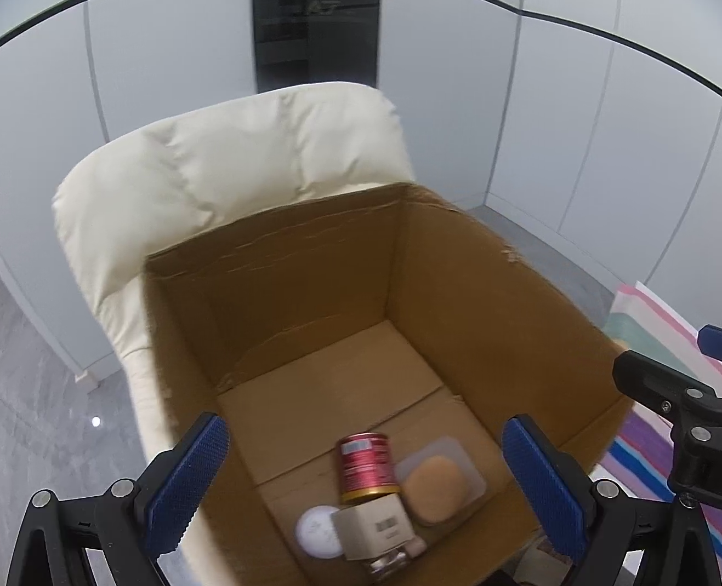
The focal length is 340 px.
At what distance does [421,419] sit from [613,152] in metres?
1.289

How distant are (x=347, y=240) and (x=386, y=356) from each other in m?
0.169

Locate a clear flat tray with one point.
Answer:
(468, 464)

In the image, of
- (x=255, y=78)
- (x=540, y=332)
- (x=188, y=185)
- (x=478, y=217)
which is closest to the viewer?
(x=540, y=332)

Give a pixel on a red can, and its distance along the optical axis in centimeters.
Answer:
(367,466), 28.2 centimeters

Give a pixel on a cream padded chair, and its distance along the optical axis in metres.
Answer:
(235,171), 0.401 metres

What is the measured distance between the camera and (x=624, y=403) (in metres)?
0.175

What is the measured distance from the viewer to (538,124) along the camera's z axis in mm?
1180

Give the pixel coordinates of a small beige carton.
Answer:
(375, 529)

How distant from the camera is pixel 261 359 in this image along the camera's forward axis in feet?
1.303

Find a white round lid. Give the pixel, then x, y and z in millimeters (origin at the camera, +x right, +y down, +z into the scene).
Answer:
(318,532), at (-41, 225, 257)

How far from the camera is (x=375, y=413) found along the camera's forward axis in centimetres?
37.7

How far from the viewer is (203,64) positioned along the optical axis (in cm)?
57.2

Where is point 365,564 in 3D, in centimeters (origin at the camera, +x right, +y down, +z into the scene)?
(0.4, 25.9, 24.6)

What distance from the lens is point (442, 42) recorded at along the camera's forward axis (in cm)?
88.2

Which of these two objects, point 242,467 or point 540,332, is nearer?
point 540,332

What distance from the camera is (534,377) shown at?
27.7cm

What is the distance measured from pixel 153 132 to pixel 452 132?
1.141 metres

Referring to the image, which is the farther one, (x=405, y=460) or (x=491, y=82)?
(x=491, y=82)

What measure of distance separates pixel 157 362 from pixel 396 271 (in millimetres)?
307

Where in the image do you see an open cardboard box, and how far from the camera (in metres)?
(476,291), 0.314 metres

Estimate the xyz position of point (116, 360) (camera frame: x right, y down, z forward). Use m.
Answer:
(-0.770, 0.193, 0.839)

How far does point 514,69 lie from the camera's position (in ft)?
3.698
